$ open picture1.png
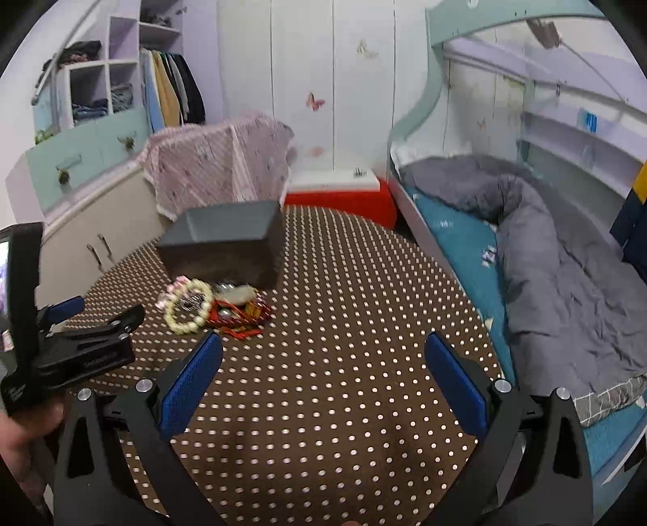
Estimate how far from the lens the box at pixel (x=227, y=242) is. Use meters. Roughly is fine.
0.24 m
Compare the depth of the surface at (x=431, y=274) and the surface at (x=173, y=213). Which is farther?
The surface at (x=173, y=213)
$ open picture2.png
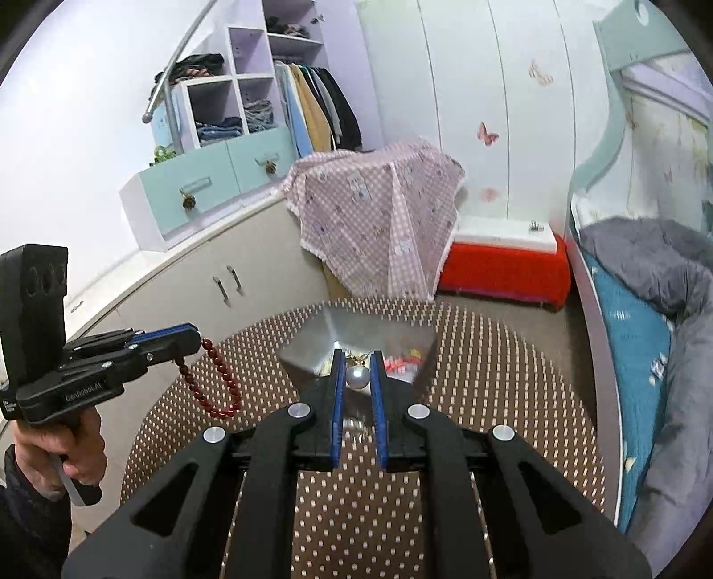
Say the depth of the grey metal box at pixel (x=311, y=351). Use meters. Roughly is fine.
0.27 m
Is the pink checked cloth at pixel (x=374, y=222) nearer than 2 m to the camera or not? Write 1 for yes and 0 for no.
1
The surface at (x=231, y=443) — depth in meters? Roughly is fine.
0.07 m
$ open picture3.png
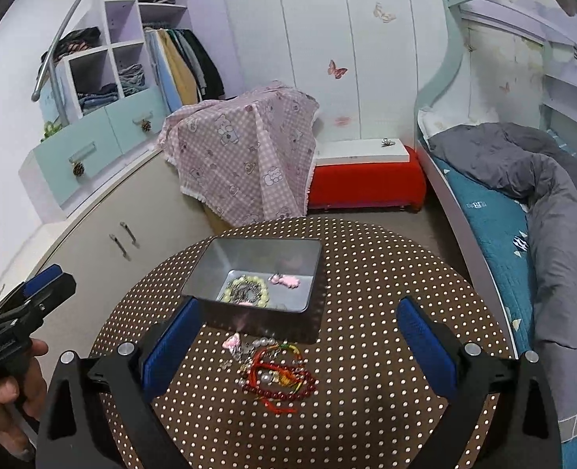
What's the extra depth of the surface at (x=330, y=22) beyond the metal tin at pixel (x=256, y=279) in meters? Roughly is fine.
0.71 m
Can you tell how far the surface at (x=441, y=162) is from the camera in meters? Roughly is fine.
1.03 m
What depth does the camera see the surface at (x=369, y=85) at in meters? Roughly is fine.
1.25 m
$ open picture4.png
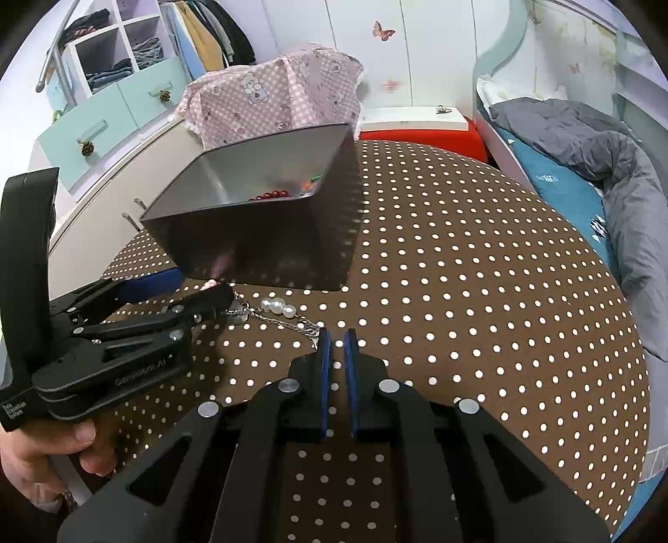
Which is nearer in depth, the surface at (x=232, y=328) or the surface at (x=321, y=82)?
The surface at (x=232, y=328)
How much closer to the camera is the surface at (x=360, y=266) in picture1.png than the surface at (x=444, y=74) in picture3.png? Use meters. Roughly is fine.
0.73 m
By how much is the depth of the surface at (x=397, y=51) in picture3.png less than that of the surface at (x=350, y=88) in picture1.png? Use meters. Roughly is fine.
0.25 m
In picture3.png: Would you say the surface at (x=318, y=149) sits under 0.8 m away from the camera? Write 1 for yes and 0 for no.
0
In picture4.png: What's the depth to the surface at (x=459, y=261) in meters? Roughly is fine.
0.15 m
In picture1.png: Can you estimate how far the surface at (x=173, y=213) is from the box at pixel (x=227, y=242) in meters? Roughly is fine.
1.03 m
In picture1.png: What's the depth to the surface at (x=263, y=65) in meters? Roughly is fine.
1.19 m
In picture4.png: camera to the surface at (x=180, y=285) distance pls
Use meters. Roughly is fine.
0.19 m
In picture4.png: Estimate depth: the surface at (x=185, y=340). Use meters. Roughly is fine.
0.10 m
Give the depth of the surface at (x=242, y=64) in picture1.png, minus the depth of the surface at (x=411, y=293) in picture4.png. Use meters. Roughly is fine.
1.03 m
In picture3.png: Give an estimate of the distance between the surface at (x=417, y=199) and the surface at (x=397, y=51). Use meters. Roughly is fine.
0.95 m
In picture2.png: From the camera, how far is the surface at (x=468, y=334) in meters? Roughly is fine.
0.33 m
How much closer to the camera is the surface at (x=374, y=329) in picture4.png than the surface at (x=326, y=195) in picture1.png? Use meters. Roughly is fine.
1.28 m
